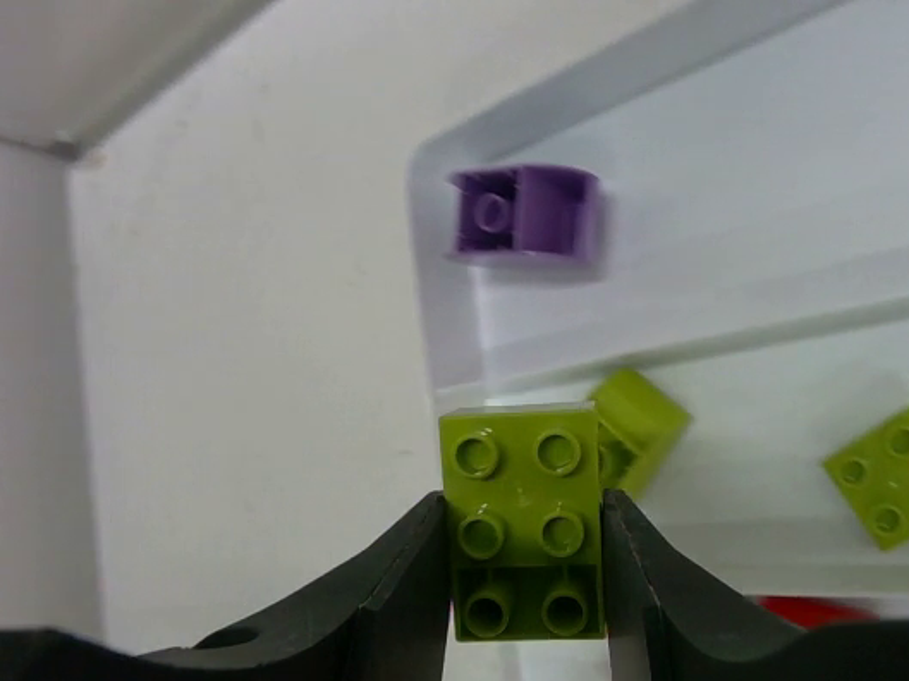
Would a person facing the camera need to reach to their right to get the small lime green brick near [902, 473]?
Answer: No
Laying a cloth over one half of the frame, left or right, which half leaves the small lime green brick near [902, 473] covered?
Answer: Right
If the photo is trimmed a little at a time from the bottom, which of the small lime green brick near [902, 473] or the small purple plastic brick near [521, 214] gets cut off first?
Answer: The small lime green brick
